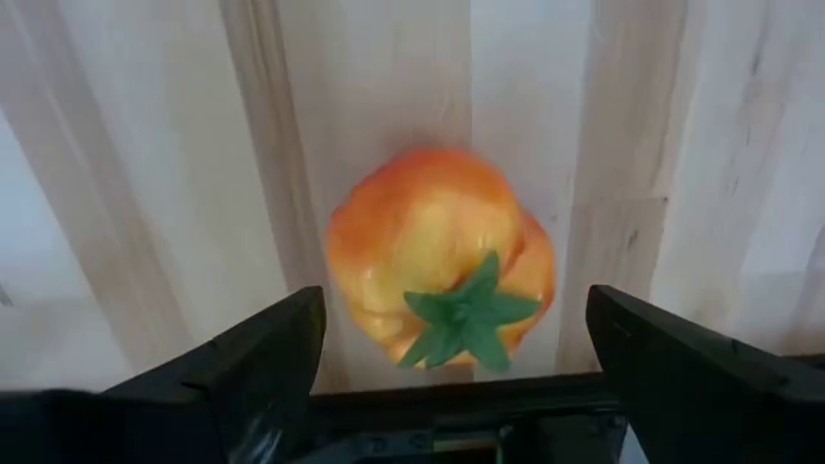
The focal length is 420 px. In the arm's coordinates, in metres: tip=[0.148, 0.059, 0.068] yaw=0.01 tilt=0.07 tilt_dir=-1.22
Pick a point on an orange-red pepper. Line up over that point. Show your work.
Orange-red pepper: at (440, 249)
Going straight down, the gripper lands at: (450, 273)
Gap right in the image ≈ -0.003 m
Gap up in the image ≈ 0.007 m
Image right, in the arm's axes = (cos(yaw), sin(yaw)) = (cos(0.01), sin(0.01)) = (1.000, 0.010)
Image up, in the arm's axes = (-sin(yaw), cos(yaw)) = (-0.010, 1.000)
Move = gap right × image right + gap up × image up = -0.003 × (1.000, 0.010) + 0.007 × (-0.010, 1.000) = (-0.003, 0.007) m
Target = tip + move = (0.148, 0.059) + (-0.003, 0.007) = (0.145, 0.066) m
Length of the move = √((-0.003)² + 0.007²) = 0.008 m
Lined up already (within 0.02 m)? 0.008 < 0.02, so yes
